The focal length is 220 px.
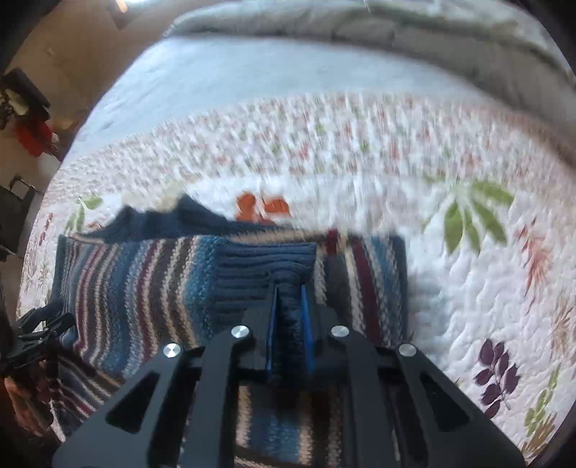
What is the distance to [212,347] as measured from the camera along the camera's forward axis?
6.6 cm

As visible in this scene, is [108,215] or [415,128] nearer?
[415,128]

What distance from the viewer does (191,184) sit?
0.802 feet

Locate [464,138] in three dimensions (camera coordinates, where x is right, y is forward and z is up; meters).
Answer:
(0.217, 0.189, 0.122)

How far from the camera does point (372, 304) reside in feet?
0.386

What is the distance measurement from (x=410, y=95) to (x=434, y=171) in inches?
5.94

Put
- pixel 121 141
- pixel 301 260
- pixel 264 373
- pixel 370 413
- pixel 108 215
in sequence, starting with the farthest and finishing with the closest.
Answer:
pixel 121 141
pixel 108 215
pixel 301 260
pixel 264 373
pixel 370 413

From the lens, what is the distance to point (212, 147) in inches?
10.49

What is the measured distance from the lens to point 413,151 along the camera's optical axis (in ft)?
0.659

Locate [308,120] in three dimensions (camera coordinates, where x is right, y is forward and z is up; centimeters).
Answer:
(2.5, 25.2, 14.7)

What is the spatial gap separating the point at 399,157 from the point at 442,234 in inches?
3.67

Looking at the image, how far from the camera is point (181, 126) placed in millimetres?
314

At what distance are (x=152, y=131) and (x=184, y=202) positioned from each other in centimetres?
26.8

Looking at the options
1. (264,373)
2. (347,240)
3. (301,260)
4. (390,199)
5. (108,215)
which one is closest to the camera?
(264,373)

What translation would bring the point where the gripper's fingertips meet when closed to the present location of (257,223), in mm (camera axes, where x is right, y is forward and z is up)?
(-30, 70, 48)

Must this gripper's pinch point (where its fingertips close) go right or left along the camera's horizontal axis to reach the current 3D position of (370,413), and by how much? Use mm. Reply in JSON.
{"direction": "right", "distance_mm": 20}

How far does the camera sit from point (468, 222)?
15.8 cm

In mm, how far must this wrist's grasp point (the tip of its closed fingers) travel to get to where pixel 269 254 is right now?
30

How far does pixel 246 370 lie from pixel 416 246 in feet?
0.539

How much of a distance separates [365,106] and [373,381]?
29.8cm

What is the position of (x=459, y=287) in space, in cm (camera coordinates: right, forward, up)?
(14.3, 14.2, -4.2)

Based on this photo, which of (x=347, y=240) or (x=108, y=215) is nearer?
(x=347, y=240)

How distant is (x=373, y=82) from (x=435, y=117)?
118 millimetres

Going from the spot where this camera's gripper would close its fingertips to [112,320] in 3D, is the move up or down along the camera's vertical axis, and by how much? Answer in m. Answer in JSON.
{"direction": "down", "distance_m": 0.037}

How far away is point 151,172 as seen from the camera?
0.276 metres

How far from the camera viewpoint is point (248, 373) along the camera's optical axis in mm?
62

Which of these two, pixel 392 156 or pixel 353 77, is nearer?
pixel 392 156
